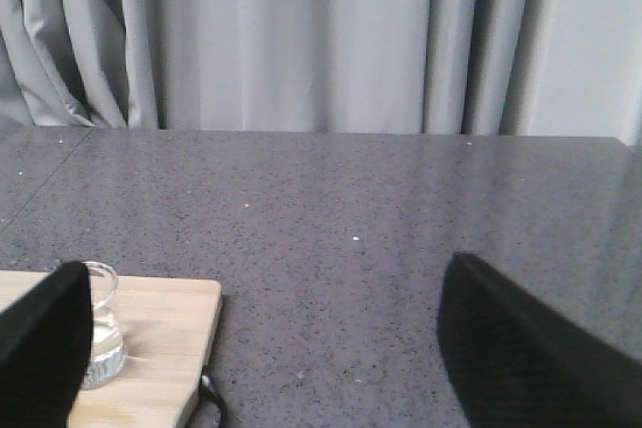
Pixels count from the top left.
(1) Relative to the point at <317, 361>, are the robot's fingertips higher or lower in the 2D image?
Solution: Higher
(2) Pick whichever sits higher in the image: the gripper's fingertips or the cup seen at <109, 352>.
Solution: The gripper's fingertips
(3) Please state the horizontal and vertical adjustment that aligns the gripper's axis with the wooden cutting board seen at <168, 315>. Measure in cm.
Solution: Left by 7.1 cm, down by 18.7 cm
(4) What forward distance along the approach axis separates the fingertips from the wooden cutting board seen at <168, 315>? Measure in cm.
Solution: 24.2 cm
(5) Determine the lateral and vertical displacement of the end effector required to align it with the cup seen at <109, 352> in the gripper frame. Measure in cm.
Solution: Left by 9.8 cm, down by 17.4 cm
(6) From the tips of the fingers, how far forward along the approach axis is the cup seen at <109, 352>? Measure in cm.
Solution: 18.8 cm
